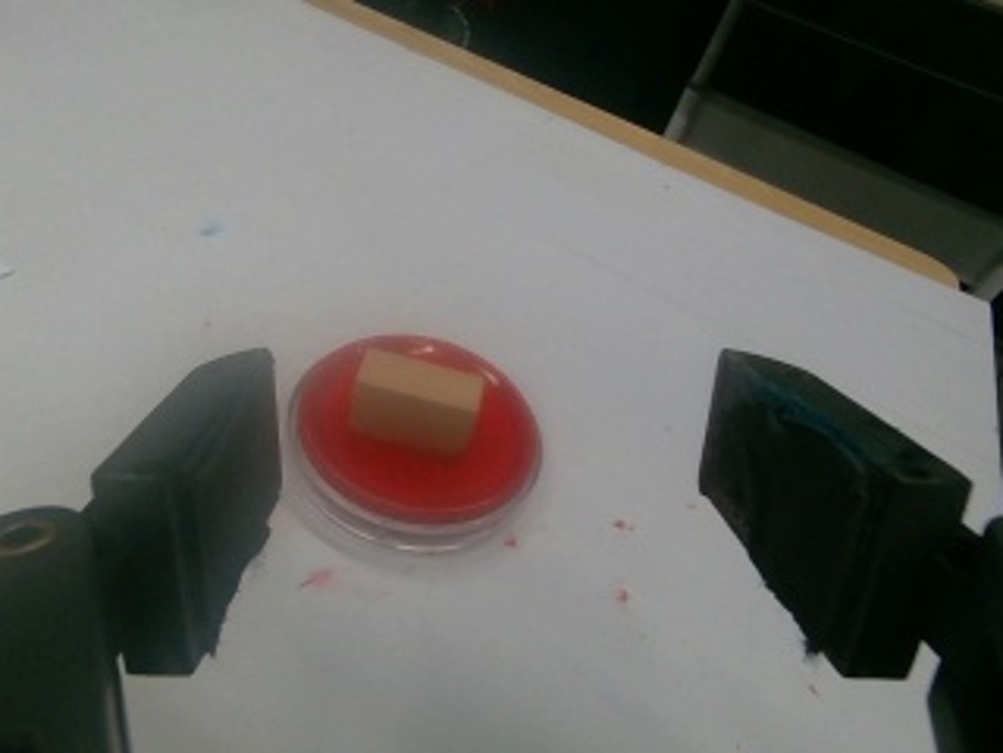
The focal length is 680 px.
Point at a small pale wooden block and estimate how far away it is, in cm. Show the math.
Location: (412, 396)
Edges: (357, 388), (475, 418)
Apparent size = sqrt((475 - 357)^2 + (418 - 388)^2) = 122 px
True size: about 3.4 cm
Depth = focal length * true size / apparent size = 680 * 3.4 / 122 = 19.0 cm
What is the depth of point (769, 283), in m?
0.36
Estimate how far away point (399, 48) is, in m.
0.49
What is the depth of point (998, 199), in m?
1.38
